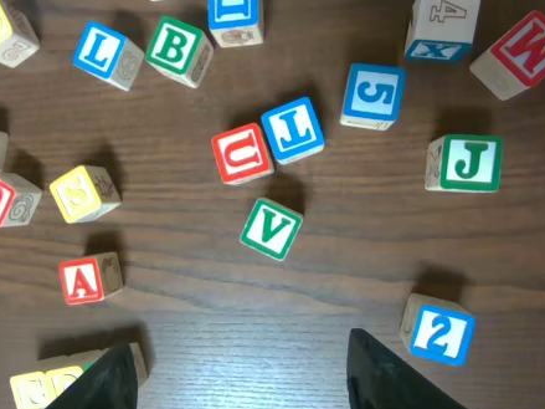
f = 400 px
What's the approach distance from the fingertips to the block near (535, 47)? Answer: About 6.2 in, forward only.
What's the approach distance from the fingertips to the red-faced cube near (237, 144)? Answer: About 6.7 in, forward only.
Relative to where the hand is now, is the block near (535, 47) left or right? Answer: Right!
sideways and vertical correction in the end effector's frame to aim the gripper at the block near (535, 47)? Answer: Go 6.3 in right and 2.6 in up.
